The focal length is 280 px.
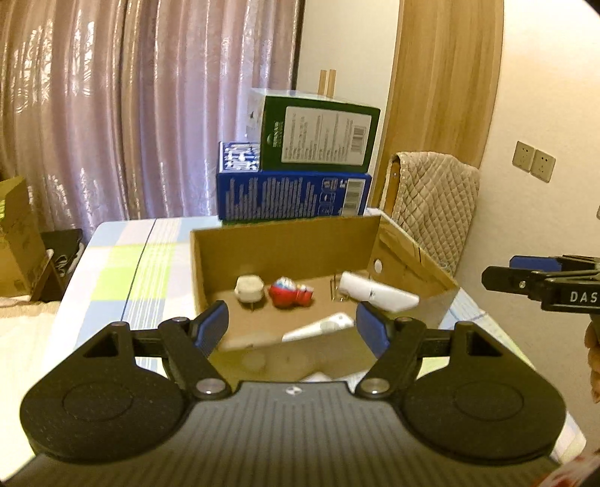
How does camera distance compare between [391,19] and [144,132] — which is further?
[144,132]

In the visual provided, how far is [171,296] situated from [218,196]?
18.9cm

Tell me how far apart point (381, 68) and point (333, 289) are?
61.1 centimetres

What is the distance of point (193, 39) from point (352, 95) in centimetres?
84.7

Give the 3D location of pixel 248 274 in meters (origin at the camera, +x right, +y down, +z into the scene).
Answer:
(-0.074, 0.060, 0.461)

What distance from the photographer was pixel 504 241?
0.81 m

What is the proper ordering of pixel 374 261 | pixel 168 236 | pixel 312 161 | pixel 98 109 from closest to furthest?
pixel 312 161, pixel 374 261, pixel 168 236, pixel 98 109

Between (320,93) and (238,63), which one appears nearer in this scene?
(320,93)

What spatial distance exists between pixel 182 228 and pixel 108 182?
3.281ft

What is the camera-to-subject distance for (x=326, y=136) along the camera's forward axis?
0.44 metres

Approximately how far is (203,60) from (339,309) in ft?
4.15

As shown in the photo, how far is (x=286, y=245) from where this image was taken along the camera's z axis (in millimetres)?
454

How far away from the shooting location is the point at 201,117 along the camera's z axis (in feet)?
4.09

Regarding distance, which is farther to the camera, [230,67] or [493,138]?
[230,67]

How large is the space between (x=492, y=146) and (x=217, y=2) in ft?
4.44

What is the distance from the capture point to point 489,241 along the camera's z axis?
87.4 centimetres

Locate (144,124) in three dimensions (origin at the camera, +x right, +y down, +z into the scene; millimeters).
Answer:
(-728, -557, 1151)

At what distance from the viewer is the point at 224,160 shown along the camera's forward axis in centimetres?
49.0

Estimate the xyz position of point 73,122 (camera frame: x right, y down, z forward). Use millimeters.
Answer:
(-1115, -589, 1004)

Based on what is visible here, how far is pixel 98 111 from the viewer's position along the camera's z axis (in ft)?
3.41

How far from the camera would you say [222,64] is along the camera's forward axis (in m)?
1.14

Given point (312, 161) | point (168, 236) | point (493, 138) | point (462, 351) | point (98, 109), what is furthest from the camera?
point (98, 109)

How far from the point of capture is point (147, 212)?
4.614 ft
